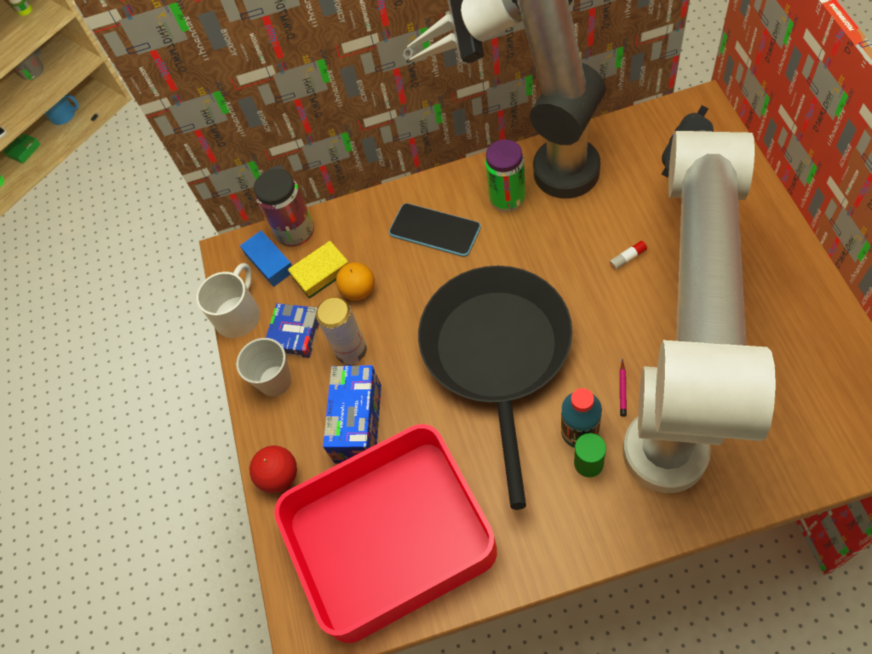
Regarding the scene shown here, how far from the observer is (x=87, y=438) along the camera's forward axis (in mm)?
2130

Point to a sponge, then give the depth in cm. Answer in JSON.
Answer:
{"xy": [318, 269], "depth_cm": 140.8}

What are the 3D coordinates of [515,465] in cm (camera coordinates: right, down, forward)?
(11.2, 19.4, 116.6)

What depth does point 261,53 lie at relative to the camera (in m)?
1.404

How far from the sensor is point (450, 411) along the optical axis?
4.220 feet

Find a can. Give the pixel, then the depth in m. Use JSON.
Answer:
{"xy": [341, 330], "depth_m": 1.246}

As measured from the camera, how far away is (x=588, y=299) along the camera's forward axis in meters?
1.349

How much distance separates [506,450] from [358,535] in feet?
0.815

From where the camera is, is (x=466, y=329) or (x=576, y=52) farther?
(x=466, y=329)

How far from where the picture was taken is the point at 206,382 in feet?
7.096

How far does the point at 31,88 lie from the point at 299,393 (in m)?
1.743

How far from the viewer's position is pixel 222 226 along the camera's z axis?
174.6cm

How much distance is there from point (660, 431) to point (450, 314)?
592mm

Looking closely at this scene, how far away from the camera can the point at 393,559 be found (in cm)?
118.6

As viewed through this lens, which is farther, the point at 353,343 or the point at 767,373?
the point at 353,343

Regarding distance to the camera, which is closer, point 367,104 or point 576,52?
point 576,52

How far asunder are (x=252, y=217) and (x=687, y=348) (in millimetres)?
1161

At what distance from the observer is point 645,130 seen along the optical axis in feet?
4.912

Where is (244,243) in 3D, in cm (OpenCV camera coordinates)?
(-33.4, -14.5, 145.2)
